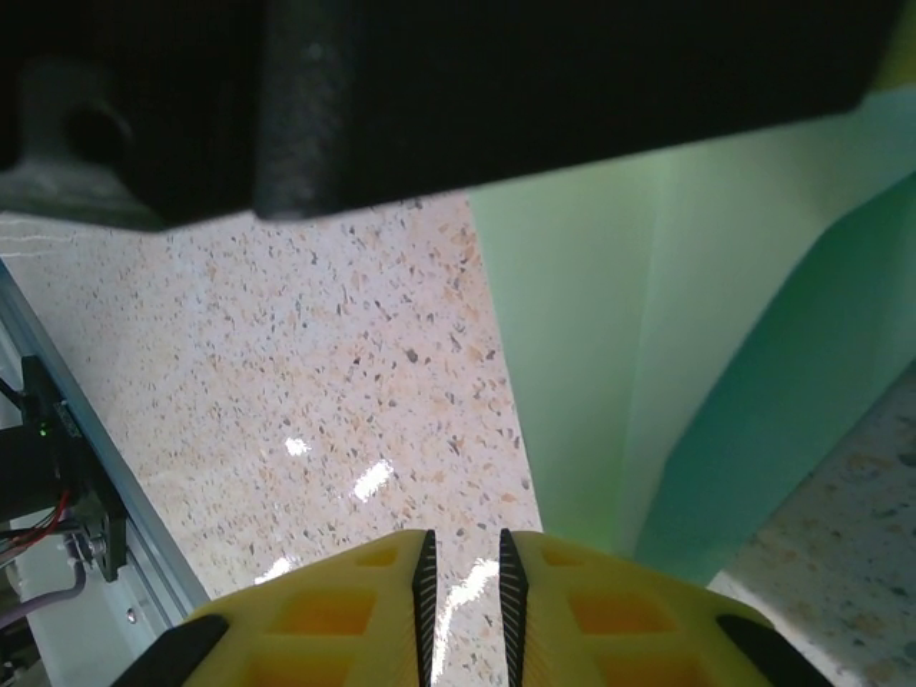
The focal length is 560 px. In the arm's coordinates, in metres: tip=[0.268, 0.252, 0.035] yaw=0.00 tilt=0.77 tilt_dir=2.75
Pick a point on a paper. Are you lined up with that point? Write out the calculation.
Paper: pixel (601, 328)
Spot straight below the gripper: (561, 498)
Offset right in the picture ≈ 0.008 m
Offset up in the picture ≈ 0.036 m
Picture right, in the arm's axes = (cos(yaw), sin(yaw)) = (cos(0.00), sin(0.00)) = (1.000, 0.000)
Picture up, in the arm's axes = (-sin(yaw), cos(yaw)) = (0.000, 1.000)
Move = offset right × picture right + offset up × picture up = 0.008 × (1.000, 0.000) + 0.036 × (0.000, 1.000) = (0.008, 0.036) m
Target = tip + move = (0.268, 0.252) + (0.008, 0.036) = (0.276, 0.288) m
Distance to move = √(0.008² + 0.036²) = 0.037 m
Lined up (within 0.02 m)? 0.037 ≥ 0.02, so no
